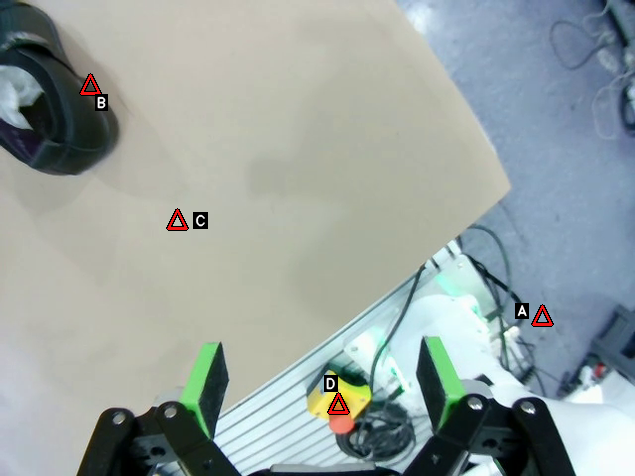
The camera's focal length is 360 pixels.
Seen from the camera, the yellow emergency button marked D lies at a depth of 52.7 cm.
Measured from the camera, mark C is 32.7 cm away.
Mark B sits 26.4 cm from the camera.
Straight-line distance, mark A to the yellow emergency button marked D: 153.6 cm.
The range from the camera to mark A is 157.5 cm.
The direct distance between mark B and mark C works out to 15.7 cm.
